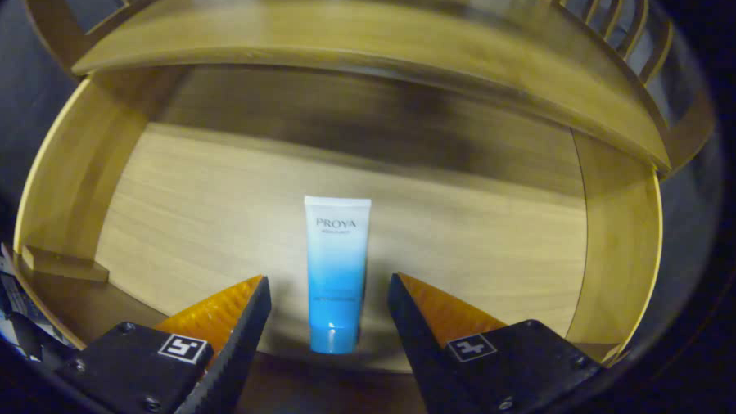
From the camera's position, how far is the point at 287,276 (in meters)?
0.17

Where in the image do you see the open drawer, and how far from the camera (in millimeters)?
(195, 205), 181 millimeters

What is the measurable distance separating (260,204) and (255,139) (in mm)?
70

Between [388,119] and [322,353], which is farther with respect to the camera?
[388,119]

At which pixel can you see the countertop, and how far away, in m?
(375,33), 0.098 m

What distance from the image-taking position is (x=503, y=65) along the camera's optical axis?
0.10 meters

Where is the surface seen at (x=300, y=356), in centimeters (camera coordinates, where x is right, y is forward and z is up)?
(-4.3, 15.7, -12.7)

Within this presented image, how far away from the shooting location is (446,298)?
0.397ft

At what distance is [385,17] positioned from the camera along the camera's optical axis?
0.345 feet

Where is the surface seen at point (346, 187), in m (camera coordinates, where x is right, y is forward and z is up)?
(-0.016, 0.201, 0.017)

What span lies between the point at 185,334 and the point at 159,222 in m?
0.15

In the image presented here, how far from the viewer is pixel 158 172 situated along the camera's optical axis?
185mm

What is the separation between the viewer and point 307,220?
0.18 meters

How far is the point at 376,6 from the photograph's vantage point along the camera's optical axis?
4.32 inches

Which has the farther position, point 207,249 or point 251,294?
point 207,249

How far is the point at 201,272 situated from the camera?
165 millimetres

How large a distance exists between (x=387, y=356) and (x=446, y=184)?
16.2 centimetres

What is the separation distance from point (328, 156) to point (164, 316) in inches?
8.22

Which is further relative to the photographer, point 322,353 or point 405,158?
point 405,158
